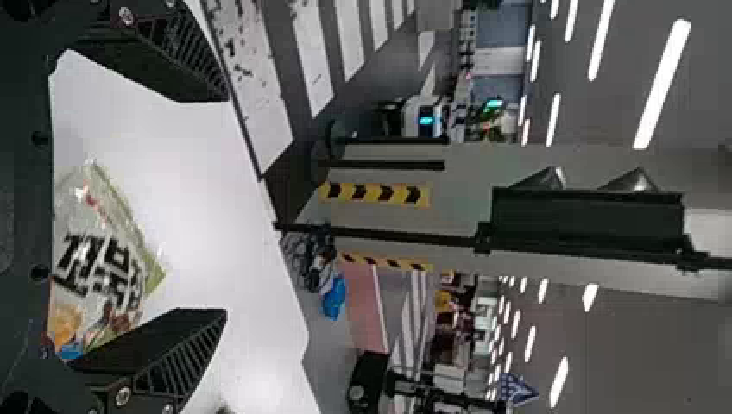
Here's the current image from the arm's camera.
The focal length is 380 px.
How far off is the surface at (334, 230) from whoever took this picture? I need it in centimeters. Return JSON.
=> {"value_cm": 182.6}
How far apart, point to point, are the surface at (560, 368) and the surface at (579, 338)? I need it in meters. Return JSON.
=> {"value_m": 0.821}
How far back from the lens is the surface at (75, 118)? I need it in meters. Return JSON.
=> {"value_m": 0.340}
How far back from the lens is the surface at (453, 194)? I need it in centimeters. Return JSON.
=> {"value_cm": 245.2}
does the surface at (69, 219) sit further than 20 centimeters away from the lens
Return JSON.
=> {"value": true}
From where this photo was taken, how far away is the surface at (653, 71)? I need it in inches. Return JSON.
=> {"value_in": 141.4}
